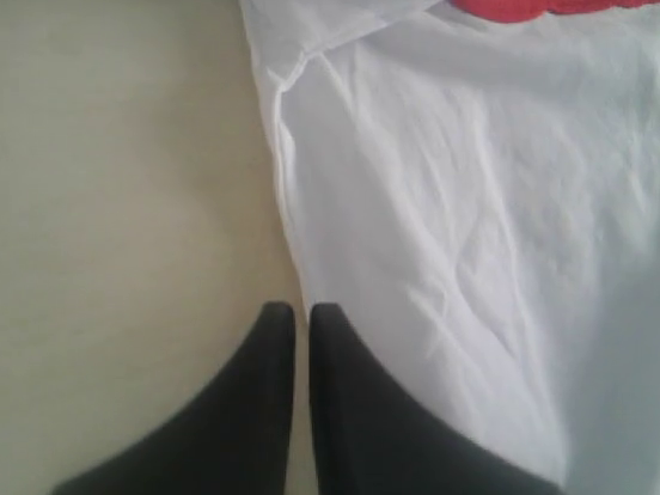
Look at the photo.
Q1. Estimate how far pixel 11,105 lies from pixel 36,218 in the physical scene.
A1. ~3.2 cm.

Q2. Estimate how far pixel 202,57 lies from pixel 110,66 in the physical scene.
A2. ~2.8 cm.

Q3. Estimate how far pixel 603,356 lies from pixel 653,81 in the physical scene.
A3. ~11.5 cm.

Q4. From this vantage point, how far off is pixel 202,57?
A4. ~18.3 cm.

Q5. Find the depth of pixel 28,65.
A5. ~16.5 cm.

